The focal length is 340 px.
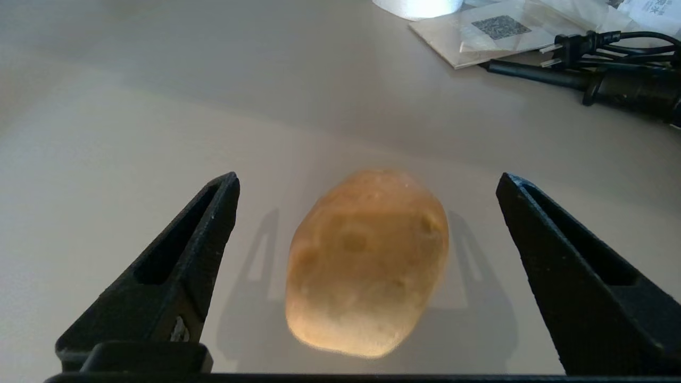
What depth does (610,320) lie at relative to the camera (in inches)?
2.86

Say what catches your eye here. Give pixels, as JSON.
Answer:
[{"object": "potato", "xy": [367, 264]}]

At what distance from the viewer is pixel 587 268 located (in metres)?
0.08

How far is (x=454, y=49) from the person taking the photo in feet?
0.95

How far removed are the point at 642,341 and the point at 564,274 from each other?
0.02 metres

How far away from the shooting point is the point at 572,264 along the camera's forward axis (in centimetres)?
8.5

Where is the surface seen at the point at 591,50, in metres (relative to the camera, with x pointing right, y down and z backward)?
(0.198, -0.111, -0.268)

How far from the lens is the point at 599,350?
74 mm

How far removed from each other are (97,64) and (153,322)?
0.29 metres

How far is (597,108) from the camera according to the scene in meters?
0.26

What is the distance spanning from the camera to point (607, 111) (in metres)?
0.25

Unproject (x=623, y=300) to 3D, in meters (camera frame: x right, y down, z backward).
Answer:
(0.061, 0.023, -0.072)

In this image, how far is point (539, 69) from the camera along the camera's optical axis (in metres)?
0.27
